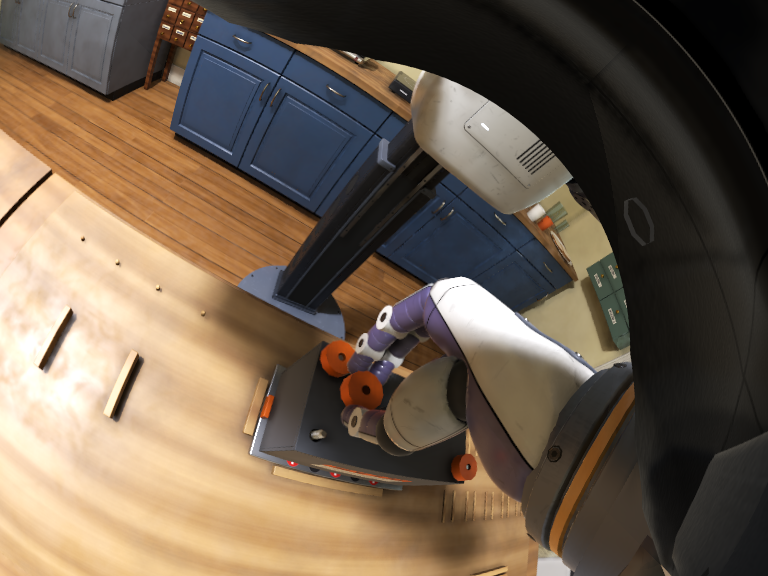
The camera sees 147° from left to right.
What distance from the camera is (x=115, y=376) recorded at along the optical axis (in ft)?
0.634

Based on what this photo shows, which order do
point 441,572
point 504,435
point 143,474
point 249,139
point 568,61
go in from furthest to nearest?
point 249,139
point 441,572
point 143,474
point 504,435
point 568,61

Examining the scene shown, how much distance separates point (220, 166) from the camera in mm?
1465

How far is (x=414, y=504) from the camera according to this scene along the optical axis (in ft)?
1.036

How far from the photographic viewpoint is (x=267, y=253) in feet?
4.637

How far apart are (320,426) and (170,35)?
224.5cm

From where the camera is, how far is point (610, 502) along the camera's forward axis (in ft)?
0.114

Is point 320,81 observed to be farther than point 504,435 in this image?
Yes

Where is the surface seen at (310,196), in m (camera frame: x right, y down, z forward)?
(-0.403, -0.501, 1.559)

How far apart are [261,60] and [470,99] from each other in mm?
1198

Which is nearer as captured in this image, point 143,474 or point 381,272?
point 143,474

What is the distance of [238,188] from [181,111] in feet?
1.891

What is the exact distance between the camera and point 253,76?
1.049 meters

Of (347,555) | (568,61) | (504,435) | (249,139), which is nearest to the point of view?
(568,61)

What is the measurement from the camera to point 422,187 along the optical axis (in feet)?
2.174

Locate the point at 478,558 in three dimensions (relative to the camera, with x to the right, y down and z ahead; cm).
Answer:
(14.6, 41.7, 31.3)

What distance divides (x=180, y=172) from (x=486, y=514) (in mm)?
1836

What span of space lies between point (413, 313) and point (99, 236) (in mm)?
356

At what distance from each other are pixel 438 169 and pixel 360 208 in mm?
214

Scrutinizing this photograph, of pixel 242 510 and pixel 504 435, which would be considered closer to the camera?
pixel 504 435

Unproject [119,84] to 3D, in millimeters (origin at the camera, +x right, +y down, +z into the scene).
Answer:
(-1685, -1296, 1051)

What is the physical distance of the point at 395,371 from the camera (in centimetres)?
41.1

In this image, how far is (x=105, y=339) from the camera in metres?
0.200
